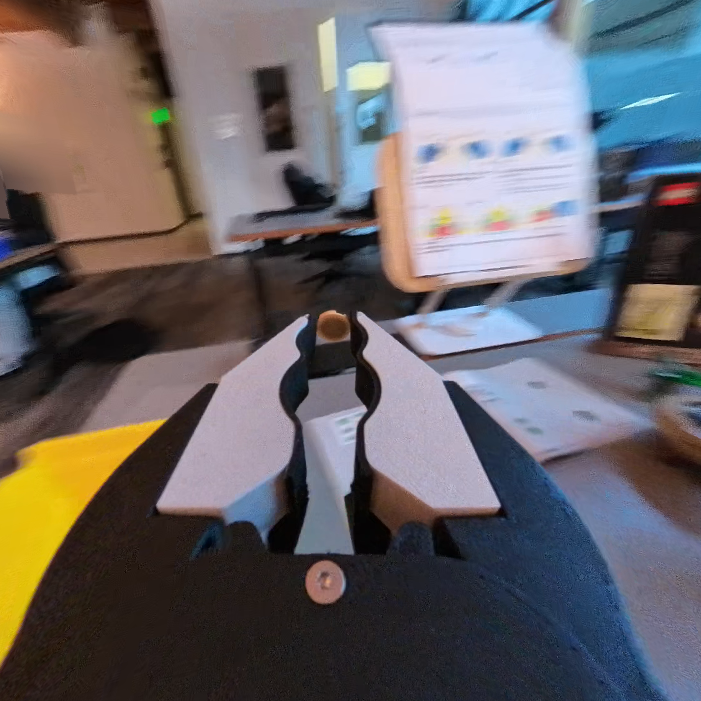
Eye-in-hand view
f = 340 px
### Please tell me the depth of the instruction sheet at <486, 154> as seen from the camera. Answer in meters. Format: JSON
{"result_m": 0.51}

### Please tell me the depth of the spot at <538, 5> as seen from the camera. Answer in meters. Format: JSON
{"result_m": 3.48}

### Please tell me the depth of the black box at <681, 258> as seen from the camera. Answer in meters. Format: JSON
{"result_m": 0.48}

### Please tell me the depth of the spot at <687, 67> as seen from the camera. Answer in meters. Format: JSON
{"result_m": 4.12}

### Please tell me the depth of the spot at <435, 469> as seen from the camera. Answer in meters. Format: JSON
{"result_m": 0.07}

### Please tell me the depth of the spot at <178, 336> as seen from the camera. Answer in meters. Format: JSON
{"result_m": 2.36}

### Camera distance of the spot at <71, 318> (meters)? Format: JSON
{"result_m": 2.72}

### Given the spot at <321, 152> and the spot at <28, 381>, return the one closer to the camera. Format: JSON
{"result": "spot at <28, 381>"}

